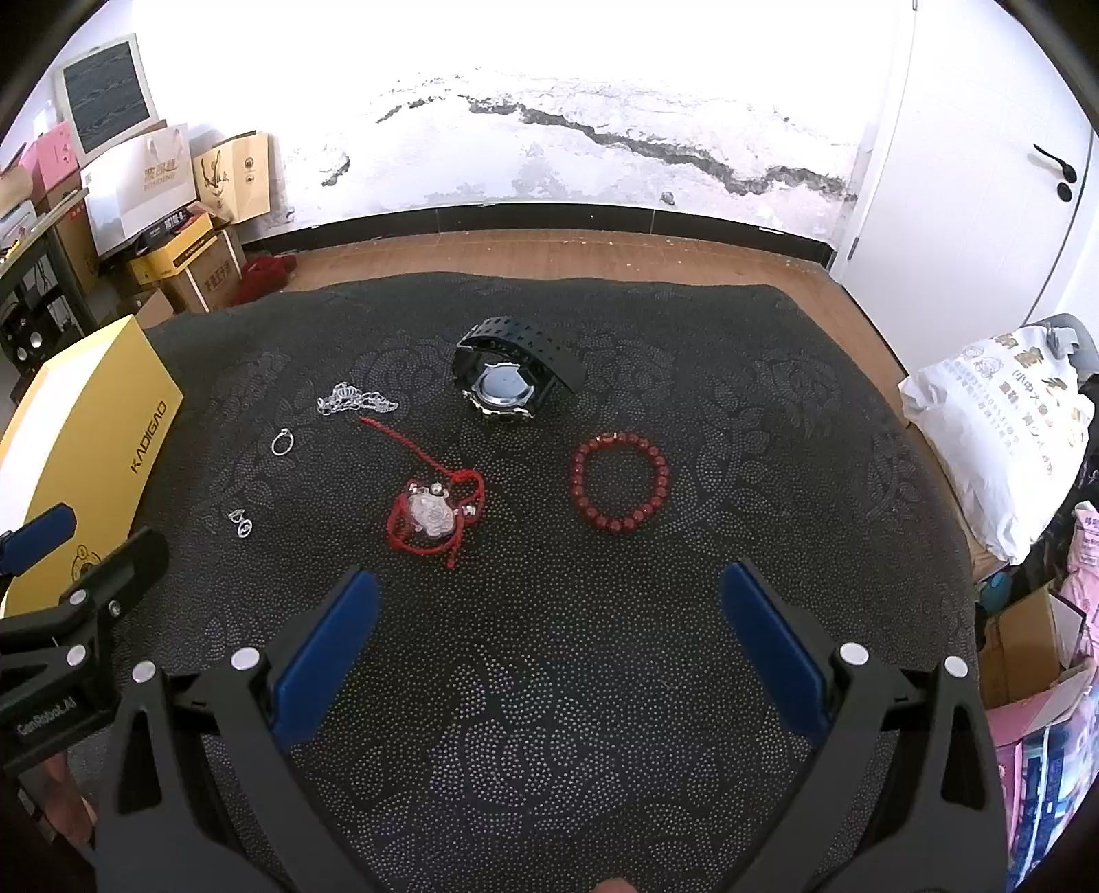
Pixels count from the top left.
Input: What does the watch measure across? Tell me briefly.
Output: Around 6.2 cm, I'd say.
Input: From this photo, how wide is the jewelry seen at [639, 513]? Tell me briefly.
Output: It measures about 5.9 cm.
